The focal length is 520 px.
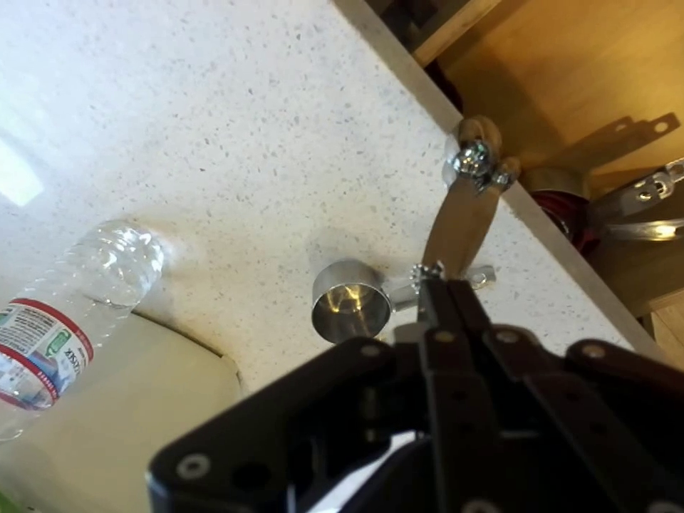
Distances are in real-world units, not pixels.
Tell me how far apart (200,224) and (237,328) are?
4.39 inches

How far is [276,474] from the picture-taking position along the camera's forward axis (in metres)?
0.09

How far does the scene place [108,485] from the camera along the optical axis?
1.217 feet

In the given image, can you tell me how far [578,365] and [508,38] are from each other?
33.4 centimetres

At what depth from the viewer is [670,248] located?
16.29 inches

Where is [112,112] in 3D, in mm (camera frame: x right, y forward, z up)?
(-152, 350, 95)

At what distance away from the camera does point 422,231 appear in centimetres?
33.2

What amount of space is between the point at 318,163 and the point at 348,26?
8.5cm

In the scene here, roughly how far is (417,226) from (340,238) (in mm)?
55

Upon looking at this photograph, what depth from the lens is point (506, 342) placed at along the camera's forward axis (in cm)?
12.5

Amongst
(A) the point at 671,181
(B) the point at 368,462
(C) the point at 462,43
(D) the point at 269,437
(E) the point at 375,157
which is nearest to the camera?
(D) the point at 269,437

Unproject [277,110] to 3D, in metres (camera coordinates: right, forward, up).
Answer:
(-0.038, 0.310, 0.086)

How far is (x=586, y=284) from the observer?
331mm

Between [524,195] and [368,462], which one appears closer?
[368,462]

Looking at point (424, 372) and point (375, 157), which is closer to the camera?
point (424, 372)

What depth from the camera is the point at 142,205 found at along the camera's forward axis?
15.61 inches

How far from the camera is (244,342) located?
468 millimetres
